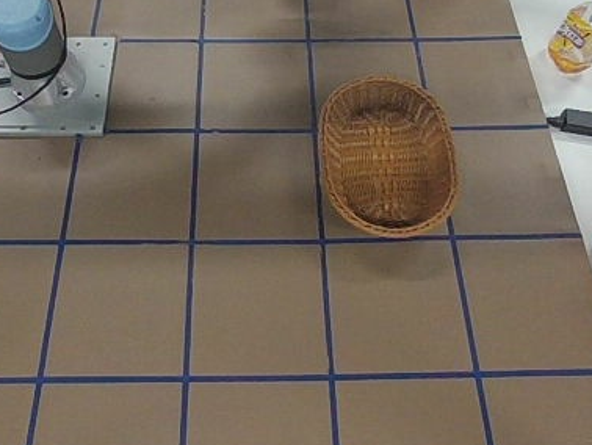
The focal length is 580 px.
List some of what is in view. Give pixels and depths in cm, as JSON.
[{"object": "woven wicker basket", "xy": [389, 157], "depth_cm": 112.7}, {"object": "yellow juice bottle", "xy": [584, 32], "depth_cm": 125.7}, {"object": "black power adapter", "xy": [584, 123], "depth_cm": 125.2}]
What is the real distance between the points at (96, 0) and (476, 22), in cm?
87.9
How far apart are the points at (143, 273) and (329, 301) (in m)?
0.333
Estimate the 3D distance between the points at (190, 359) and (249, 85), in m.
0.572
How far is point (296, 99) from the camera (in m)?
1.218
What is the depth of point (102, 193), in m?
1.115
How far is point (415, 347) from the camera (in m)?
0.965
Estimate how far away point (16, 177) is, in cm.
112.5
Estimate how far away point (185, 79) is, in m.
1.247
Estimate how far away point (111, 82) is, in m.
1.231
